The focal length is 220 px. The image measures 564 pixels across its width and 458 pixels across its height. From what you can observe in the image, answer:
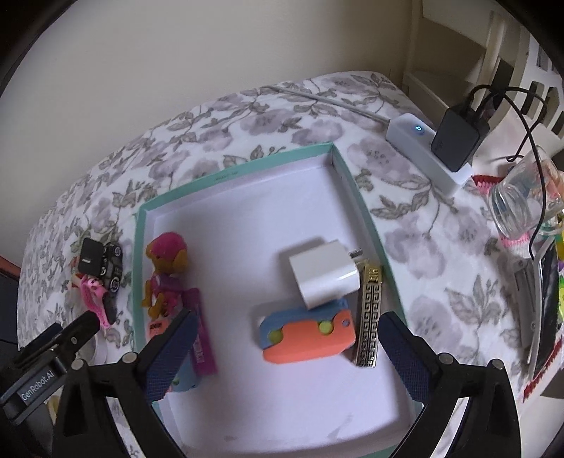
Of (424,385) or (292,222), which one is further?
(292,222)

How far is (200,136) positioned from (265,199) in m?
0.176

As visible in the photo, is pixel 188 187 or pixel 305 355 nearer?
pixel 305 355

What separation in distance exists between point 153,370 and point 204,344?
4.44 inches

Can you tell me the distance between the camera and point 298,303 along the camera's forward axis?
6.94 inches

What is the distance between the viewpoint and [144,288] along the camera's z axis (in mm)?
189

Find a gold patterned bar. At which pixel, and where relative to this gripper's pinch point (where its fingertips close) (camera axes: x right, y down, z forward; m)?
[368, 314], offset (0.060, 0.012, 0.017)

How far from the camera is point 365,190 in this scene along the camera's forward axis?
0.208 m

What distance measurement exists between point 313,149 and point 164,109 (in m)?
0.336

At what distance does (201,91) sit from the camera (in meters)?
0.306

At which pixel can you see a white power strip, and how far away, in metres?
[423, 151], 0.189 metres

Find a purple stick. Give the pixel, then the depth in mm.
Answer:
(203, 338), 167 mm

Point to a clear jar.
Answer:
(522, 197)

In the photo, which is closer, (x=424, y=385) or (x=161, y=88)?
(x=424, y=385)

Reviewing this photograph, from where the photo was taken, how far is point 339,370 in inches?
5.96

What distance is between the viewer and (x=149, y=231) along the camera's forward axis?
219 millimetres

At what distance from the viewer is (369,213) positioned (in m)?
0.165

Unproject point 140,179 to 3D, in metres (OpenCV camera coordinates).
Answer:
(-0.226, -0.106, 0.270)

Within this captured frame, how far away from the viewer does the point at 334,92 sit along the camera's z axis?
281mm

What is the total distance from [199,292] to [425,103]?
493 mm

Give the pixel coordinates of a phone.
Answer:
[545, 303]

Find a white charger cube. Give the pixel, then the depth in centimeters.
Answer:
(326, 278), 14.4 centimeters

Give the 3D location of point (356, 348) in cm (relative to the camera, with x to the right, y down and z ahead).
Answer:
(5.2, 7.4, 14.2)
